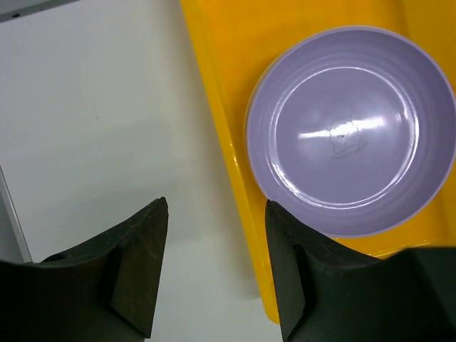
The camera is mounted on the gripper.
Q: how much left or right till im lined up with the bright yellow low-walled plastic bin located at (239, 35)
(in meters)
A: right 0.019 m
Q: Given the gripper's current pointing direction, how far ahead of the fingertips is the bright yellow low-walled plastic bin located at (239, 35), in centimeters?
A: about 23.0 cm
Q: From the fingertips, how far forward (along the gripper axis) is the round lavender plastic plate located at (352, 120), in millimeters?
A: about 147 mm
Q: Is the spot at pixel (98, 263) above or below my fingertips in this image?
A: below
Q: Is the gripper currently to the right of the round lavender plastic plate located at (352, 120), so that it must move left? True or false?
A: false
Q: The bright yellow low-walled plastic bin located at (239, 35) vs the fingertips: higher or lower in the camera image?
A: higher
